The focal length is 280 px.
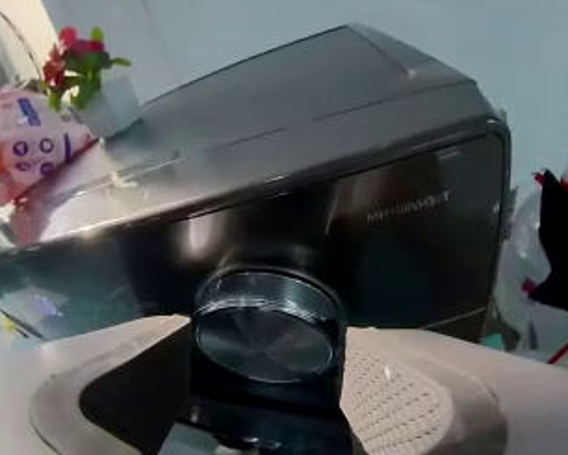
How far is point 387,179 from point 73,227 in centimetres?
14.3

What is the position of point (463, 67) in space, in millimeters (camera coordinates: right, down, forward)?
(541, -448, 673)

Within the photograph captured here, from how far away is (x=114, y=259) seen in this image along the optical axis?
4.57 inches

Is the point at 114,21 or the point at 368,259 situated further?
the point at 114,21

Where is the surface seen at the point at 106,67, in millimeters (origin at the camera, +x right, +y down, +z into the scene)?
(-224, -197, 276)

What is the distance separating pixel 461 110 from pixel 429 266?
59 millimetres

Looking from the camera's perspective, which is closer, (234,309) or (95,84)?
(234,309)

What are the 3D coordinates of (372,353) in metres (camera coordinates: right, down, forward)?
(0.027, 0.039, 0.084)

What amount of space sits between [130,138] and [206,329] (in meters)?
0.262

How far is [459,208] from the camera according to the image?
0.294 ft

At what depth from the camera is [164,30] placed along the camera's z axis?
2.250ft

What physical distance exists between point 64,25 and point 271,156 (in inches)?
46.04

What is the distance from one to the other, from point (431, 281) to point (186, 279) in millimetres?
103

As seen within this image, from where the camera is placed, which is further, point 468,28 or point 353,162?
point 468,28

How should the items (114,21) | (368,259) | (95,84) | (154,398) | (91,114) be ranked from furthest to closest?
1. (114,21)
2. (91,114)
3. (95,84)
4. (368,259)
5. (154,398)

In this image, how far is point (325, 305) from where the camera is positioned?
4.21 inches

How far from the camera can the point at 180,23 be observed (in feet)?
2.192

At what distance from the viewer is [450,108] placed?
0.273ft

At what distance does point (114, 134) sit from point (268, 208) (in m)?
0.352

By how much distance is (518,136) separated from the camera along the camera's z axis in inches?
30.93

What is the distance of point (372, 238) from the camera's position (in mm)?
98

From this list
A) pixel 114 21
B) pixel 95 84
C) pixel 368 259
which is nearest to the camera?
pixel 368 259

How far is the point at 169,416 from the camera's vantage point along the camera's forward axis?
85mm
